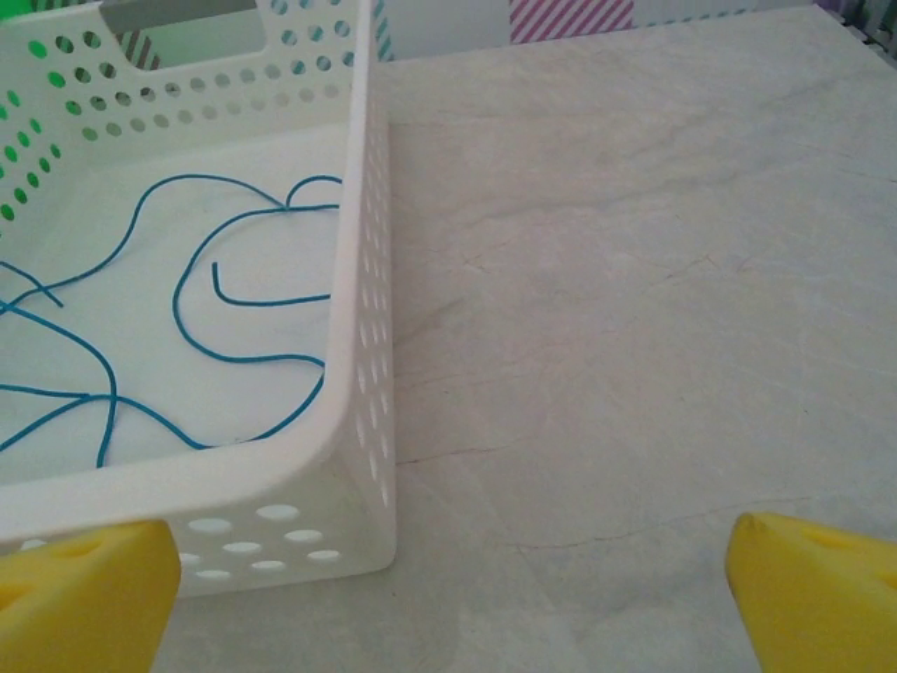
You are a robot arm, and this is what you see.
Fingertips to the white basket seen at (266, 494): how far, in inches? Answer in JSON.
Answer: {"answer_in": 1.2}
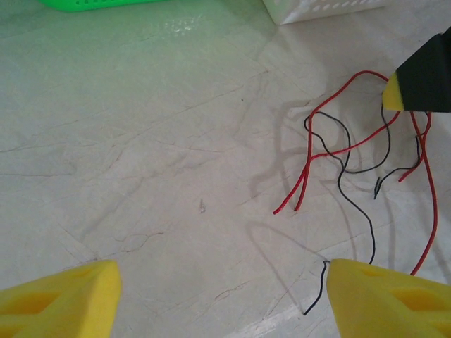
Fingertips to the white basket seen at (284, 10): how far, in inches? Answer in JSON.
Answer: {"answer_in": 11.4}
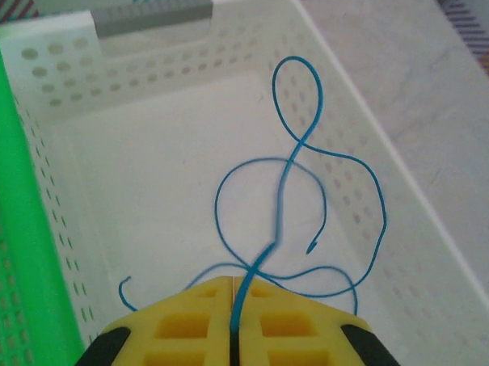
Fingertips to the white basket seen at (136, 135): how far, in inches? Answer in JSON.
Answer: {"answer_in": 7.5}
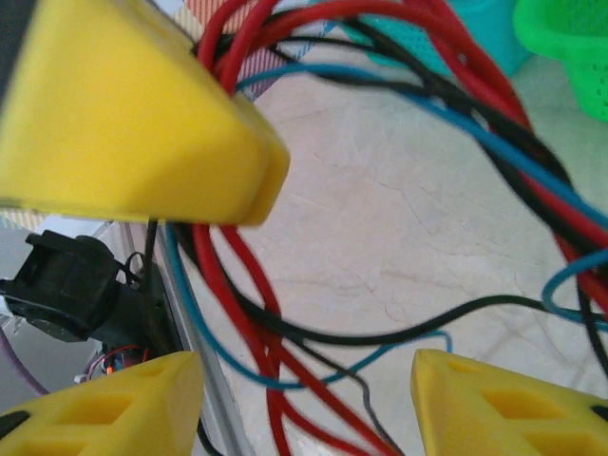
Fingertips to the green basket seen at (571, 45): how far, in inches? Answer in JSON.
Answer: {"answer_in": 9.5}
